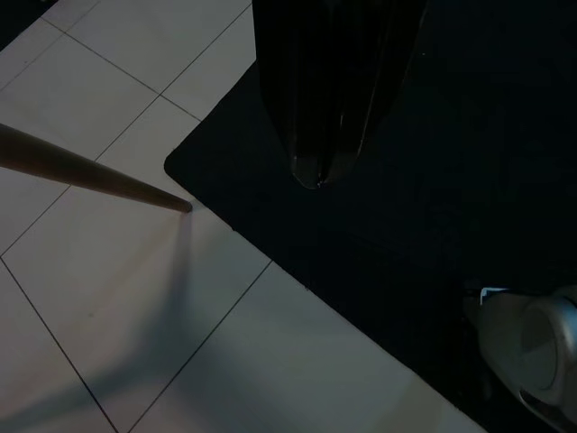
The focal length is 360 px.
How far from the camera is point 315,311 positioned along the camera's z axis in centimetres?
65.6

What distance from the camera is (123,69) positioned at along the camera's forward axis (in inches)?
39.76

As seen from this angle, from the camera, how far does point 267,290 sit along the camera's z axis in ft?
2.31

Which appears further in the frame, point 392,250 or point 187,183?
point 187,183

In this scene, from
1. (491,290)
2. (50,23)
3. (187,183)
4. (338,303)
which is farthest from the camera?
(50,23)

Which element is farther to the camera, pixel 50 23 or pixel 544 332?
pixel 50 23

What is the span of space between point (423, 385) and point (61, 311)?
0.76 meters

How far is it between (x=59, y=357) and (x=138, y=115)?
60.0 centimetres

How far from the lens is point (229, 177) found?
2.706 ft

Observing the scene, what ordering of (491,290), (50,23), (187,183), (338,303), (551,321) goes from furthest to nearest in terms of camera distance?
1. (50,23)
2. (187,183)
3. (338,303)
4. (491,290)
5. (551,321)

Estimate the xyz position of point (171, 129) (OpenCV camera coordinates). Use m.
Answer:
(-0.288, -0.224, 0.872)

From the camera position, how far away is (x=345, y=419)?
1.890ft

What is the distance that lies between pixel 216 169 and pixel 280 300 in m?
0.35

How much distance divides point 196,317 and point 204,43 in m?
0.73

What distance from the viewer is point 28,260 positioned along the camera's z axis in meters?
0.85

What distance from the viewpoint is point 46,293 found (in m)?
0.82

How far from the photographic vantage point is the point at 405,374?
0.57 m

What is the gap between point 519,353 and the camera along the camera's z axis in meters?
0.33

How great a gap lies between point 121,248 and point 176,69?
0.50m

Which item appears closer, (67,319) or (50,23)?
(67,319)

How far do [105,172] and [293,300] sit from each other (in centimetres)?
39.0

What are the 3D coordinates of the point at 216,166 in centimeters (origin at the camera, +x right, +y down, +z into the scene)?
(-17.0, -12.8, 83.9)

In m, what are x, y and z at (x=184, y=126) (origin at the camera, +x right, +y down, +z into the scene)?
(-0.254, -0.228, 0.863)
